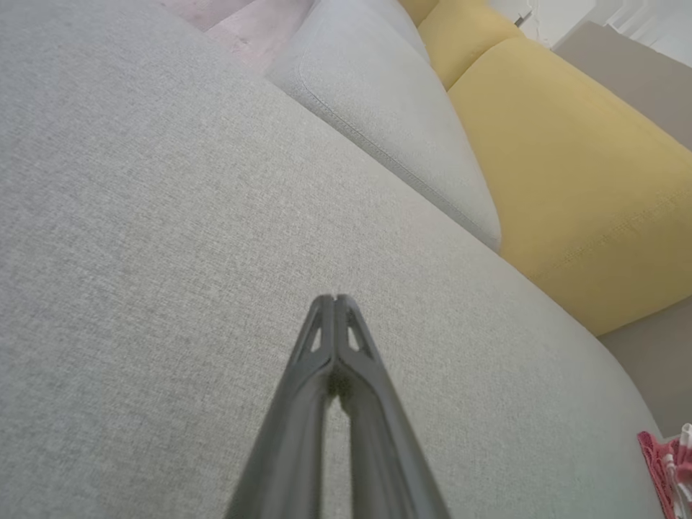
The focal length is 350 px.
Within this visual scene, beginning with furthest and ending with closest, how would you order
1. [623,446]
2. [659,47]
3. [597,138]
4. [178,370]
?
[659,47]
[597,138]
[623,446]
[178,370]

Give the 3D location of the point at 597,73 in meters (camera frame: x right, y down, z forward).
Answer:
(0.932, -0.691, 1.327)

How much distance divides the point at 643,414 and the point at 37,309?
0.768 metres

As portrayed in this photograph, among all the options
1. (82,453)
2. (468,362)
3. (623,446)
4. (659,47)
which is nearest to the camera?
(82,453)

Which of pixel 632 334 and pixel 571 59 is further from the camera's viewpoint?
pixel 571 59

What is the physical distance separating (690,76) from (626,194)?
0.720 meters

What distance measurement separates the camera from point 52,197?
0.519 feet

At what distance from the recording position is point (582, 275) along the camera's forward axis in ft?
2.287

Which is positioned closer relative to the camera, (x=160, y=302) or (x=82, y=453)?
(x=82, y=453)

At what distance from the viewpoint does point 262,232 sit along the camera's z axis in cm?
22.8

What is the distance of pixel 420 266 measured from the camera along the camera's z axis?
1.071 ft

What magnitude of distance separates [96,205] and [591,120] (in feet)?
3.208

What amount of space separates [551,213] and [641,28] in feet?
4.758

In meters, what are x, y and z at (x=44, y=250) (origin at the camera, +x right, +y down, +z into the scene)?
(-0.130, -0.004, 0.144)

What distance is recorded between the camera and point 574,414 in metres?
0.358

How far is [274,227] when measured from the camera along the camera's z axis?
0.238 m

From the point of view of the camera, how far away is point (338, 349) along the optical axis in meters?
0.080

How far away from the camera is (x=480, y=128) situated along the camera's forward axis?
115.3 cm

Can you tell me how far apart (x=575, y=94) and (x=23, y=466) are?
3.810ft

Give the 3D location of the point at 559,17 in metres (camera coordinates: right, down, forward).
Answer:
(1.010, -1.145, 1.694)

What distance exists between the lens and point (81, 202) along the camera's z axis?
0.544ft

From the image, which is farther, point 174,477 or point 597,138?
point 597,138

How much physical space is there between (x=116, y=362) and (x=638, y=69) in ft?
5.343
